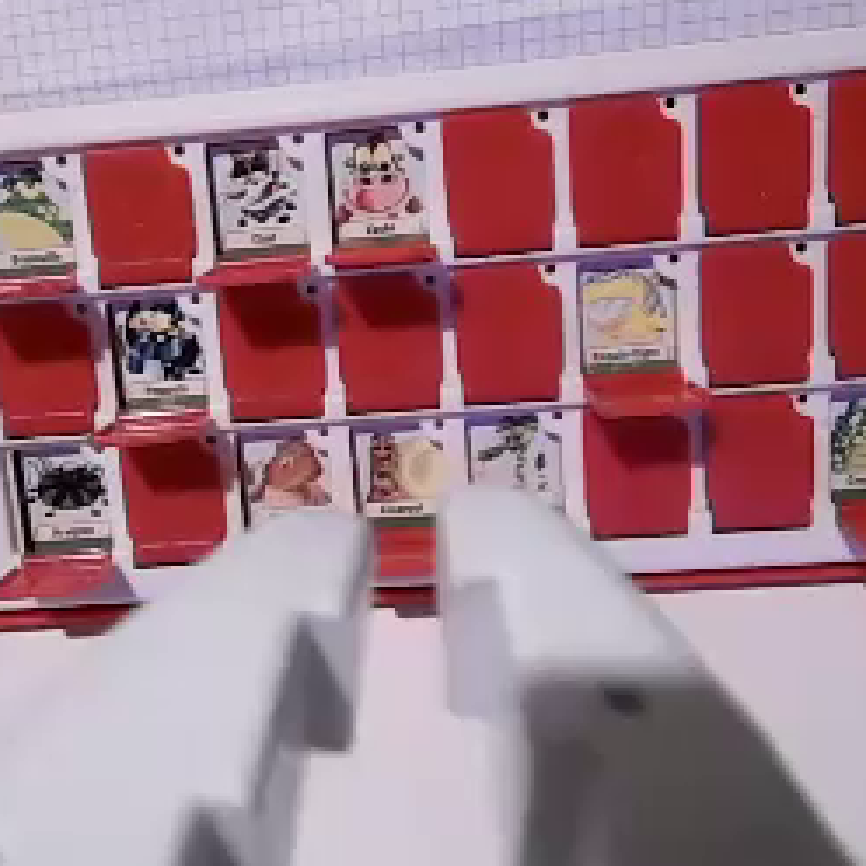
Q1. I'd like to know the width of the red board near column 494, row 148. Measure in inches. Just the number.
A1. 1.0

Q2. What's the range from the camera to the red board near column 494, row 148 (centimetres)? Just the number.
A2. 30.6

